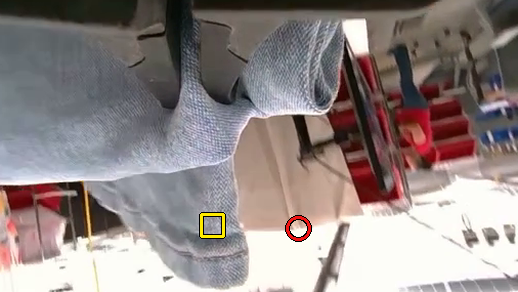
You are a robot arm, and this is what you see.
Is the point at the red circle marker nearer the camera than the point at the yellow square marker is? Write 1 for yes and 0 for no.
0

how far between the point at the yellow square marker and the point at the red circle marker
2.10 m

